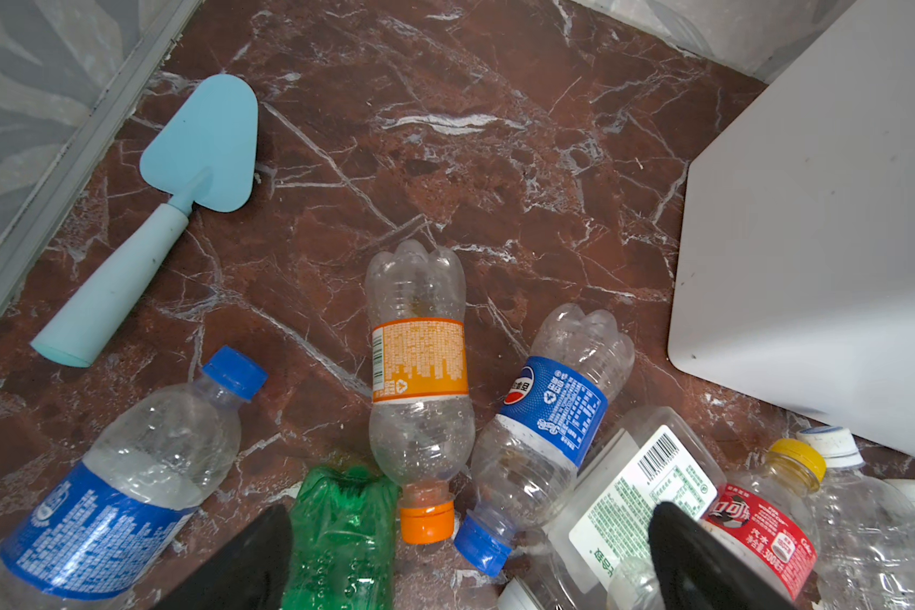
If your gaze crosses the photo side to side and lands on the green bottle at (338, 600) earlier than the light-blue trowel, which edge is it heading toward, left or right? left
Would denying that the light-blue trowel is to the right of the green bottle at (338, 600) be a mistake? no
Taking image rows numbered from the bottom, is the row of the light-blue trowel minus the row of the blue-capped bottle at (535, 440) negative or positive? positive
